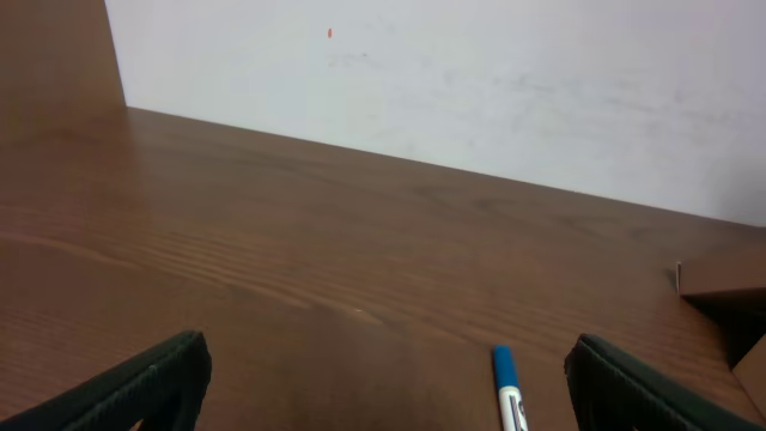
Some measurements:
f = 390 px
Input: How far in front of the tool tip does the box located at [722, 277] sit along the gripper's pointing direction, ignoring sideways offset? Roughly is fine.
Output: 10 inches
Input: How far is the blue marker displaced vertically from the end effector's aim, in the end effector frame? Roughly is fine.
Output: 6 inches down
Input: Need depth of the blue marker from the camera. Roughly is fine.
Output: 10 inches
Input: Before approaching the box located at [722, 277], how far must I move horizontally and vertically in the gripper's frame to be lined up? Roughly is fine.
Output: 13 inches right, 6 inches down
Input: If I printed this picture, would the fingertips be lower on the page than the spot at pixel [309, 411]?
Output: no
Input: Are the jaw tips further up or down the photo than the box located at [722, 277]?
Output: down
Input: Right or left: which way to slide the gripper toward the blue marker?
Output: right
